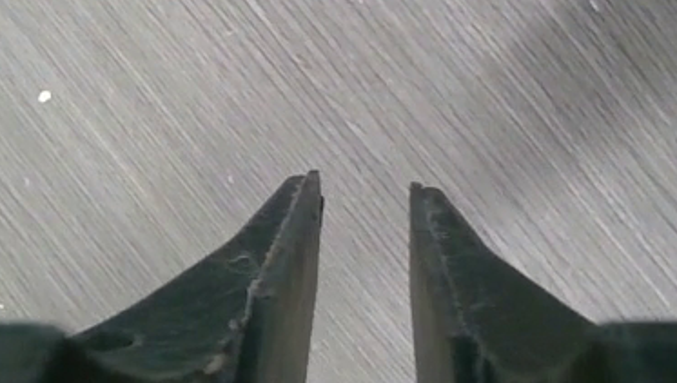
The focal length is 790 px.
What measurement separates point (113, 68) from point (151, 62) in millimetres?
16

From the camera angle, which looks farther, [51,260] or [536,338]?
[51,260]

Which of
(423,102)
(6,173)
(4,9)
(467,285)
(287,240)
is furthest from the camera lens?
(6,173)

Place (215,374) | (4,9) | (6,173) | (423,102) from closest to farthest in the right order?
(215,374) < (423,102) < (4,9) < (6,173)

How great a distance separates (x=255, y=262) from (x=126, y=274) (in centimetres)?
22.9

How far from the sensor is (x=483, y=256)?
0.10 meters

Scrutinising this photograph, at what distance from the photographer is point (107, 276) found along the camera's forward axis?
323 mm

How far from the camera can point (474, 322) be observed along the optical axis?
3.26 inches

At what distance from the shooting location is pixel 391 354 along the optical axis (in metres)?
0.29

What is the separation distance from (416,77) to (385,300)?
8.2cm

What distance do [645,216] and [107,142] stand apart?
19.6cm

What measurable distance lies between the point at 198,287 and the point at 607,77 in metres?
0.18

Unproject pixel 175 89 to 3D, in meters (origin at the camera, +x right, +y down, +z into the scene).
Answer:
(-0.060, -0.038, 0.289)

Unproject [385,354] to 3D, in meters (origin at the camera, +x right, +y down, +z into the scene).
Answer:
(0.018, 0.059, 0.293)

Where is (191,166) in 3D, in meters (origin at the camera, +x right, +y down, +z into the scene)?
(-0.054, -0.010, 0.296)

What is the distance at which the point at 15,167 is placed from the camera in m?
0.32

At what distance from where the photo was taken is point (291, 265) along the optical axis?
0.12m

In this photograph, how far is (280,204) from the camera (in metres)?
0.13

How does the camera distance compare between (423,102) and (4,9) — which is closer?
(423,102)

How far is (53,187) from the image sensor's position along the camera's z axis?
319 millimetres

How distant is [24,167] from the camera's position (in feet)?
1.05

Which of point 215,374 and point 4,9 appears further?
point 4,9

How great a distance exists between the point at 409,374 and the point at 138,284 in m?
0.11
